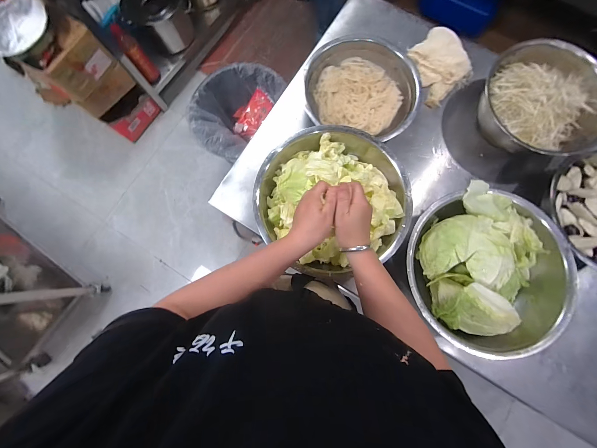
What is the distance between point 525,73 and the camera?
61.8cm

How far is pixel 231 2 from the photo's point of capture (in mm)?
1637

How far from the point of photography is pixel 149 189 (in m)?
1.53

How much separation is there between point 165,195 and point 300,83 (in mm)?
1154

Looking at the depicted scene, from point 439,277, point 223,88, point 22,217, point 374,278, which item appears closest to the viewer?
point 374,278

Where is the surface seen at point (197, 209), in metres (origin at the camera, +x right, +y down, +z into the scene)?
(-0.589, -0.085, 1.485)

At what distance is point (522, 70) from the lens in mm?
623

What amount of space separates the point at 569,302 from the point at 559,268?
2.83 inches

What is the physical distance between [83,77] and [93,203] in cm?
71.0

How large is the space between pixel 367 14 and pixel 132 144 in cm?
147.3

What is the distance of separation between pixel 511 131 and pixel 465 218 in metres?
0.28

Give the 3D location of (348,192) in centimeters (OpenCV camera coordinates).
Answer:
(8.3, -5.2, 42.1)

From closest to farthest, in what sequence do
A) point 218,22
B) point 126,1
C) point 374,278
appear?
point 374,278 → point 126,1 → point 218,22

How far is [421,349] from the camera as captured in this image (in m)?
0.36

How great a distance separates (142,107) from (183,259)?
916mm

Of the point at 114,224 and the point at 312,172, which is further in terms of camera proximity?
the point at 114,224

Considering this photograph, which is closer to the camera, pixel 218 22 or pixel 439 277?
pixel 439 277

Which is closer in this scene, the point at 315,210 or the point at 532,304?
the point at 315,210

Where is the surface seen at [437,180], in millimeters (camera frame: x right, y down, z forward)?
(382, -120, 697)

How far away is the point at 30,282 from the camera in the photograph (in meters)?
1.37

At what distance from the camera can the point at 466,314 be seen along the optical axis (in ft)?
1.65

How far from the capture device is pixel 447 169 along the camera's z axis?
2.256 feet

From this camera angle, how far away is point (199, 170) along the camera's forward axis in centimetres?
150.9
